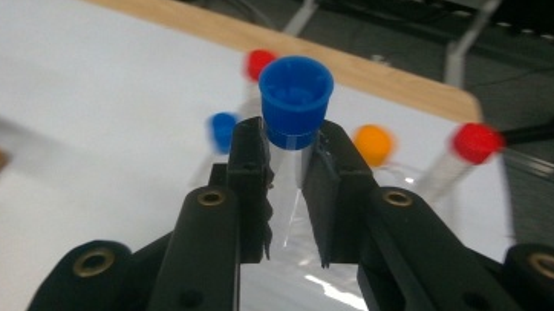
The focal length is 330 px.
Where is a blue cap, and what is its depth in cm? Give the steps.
Position in the image: (224, 120)
Edge pixels: (217, 147), (225, 113)
Apparent span = sqrt((225 - 217)^2 + (147 - 113)^2) = 35 px
True span: about 1.9 cm
Depth = focal length * true span / apparent span = 330 * 1.9 / 35 = 17.9 cm
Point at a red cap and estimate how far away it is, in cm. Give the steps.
Position in the image: (478, 140)
Edge pixels: (461, 157), (491, 128)
Apparent span = sqrt((491 - 461)^2 + (157 - 128)^2) = 42 px
True span: about 2.2 cm
Depth = focal length * true span / apparent span = 330 * 2.2 / 42 = 17.3 cm
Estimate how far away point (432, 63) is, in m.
1.514
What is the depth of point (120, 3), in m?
0.494
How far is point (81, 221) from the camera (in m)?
0.249
